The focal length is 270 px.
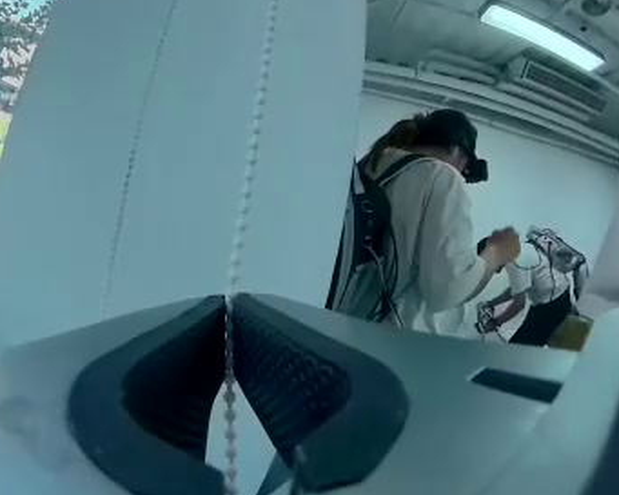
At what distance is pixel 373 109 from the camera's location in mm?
2493

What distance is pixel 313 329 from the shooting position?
86 mm

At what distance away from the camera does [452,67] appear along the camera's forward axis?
2.151 m

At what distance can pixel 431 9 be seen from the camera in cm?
160.2

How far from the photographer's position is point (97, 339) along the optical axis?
6.2 centimetres

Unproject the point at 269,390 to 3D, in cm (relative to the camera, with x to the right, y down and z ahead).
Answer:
(-1.2, 5.2, 9.9)

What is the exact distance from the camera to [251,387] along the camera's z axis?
10.9cm

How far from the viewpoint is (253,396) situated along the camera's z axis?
4.27 inches

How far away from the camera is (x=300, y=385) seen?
3.35 inches

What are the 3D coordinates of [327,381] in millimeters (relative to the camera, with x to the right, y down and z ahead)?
(6, 35, 76)

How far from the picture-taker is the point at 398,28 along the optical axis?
1876 mm
